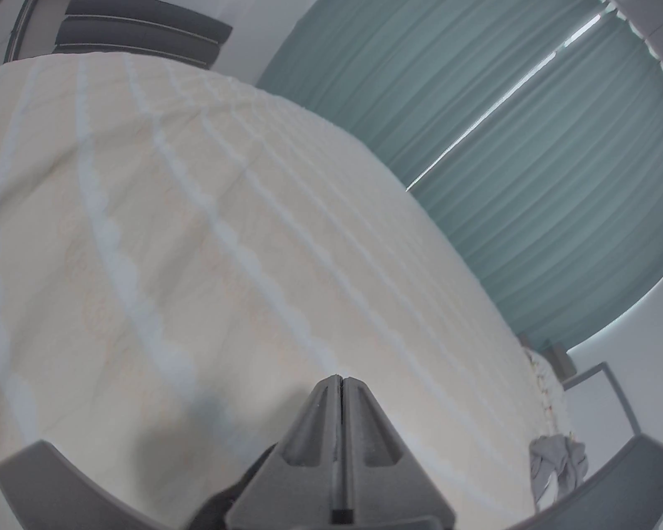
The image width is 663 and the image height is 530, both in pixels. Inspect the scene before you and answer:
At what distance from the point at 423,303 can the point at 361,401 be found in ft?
0.854

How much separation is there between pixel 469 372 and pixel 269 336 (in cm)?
31.3

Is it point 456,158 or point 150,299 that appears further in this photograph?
point 456,158

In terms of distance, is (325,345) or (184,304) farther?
(325,345)

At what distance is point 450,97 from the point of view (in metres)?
0.981

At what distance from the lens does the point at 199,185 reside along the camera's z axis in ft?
0.531

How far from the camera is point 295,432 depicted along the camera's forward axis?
57 mm

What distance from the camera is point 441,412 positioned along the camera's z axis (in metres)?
0.179

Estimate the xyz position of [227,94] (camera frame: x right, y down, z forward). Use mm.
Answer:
(-189, -308, 308)

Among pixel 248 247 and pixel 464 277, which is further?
pixel 464 277

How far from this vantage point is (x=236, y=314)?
12.3 cm

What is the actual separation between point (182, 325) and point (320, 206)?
210 mm

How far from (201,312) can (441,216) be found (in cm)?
140.2

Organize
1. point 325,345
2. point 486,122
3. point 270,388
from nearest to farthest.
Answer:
point 270,388 → point 325,345 → point 486,122

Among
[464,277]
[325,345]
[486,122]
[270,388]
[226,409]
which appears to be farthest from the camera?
[486,122]

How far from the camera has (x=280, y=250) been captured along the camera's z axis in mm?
180

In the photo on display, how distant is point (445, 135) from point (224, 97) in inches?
49.63

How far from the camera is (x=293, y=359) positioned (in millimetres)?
127

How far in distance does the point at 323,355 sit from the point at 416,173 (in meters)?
1.371

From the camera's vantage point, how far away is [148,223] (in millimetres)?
114

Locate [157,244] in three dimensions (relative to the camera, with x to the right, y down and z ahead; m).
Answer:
(-0.107, -0.013, 0.112)

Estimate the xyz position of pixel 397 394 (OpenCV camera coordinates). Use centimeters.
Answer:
(5.6, 11.1, 16.2)

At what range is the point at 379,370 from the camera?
0.167 meters
